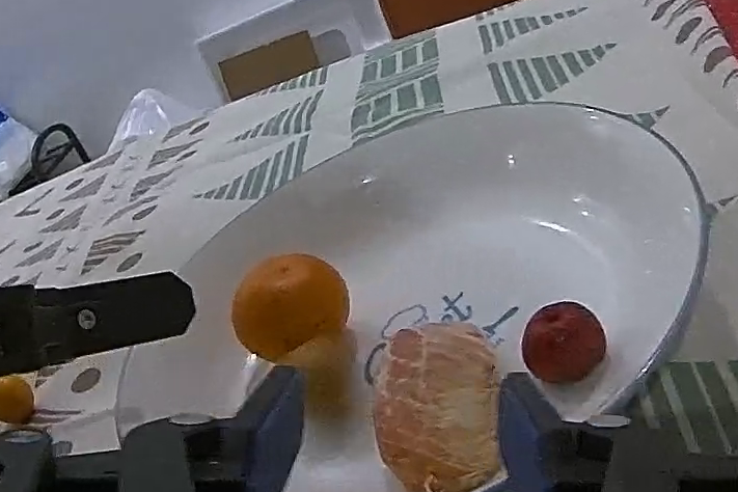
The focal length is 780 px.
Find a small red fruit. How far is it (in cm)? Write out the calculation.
Location: (563, 339)
Opposite edges: (521, 352), (605, 335)
Apparent size = √((605 - 521)² + (352 - 335)²) = 86 px
Real size ≈ 2.5 cm
Depth = focal length × real size / apparent size = 780 × 2.5 / 86 = 22.7 cm
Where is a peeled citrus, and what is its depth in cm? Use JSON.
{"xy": [439, 413], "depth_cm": 20.6}
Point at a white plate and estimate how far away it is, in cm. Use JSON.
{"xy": [582, 180], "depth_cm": 27.5}
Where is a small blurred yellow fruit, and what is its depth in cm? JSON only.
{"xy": [324, 362], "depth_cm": 27.3}
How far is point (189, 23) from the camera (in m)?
1.82
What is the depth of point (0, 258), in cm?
53.3
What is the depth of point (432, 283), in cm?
29.1
